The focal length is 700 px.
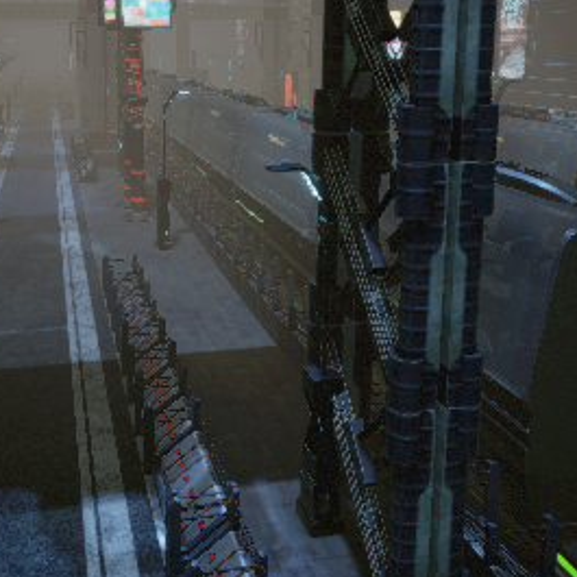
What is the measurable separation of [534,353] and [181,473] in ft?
18.8

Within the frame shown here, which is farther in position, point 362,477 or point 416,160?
point 362,477

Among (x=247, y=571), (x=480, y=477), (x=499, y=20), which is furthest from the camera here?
(x=499, y=20)

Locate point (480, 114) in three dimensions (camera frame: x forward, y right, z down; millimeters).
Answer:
(8098, 2140, -2018)

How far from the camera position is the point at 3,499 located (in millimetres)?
11800

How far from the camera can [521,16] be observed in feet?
152

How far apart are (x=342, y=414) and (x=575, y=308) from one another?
3753 mm

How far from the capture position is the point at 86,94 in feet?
174

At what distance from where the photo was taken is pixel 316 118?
10315 millimetres

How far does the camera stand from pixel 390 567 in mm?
9944

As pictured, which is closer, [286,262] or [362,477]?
[362,477]

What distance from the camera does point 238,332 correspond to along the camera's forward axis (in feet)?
60.9

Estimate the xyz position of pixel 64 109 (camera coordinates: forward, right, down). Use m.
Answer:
(60.74, -20.78, -16.43)

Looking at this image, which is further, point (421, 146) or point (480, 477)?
point (480, 477)

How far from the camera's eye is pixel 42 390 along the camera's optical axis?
1508 centimetres

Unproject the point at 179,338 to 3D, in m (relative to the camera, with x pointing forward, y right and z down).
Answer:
(17.98, -2.81, 1.16)

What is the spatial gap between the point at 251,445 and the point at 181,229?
48.6 feet

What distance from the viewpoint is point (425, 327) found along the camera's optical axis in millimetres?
8813

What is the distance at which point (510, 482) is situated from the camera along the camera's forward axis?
12.5m

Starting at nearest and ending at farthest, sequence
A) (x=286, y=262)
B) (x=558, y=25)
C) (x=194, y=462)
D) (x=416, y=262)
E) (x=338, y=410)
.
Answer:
(x=416, y=262) < (x=338, y=410) < (x=194, y=462) < (x=286, y=262) < (x=558, y=25)

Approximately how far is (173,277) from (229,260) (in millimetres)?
1912

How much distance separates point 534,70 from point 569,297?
39.6 metres

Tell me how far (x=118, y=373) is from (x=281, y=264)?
746 cm
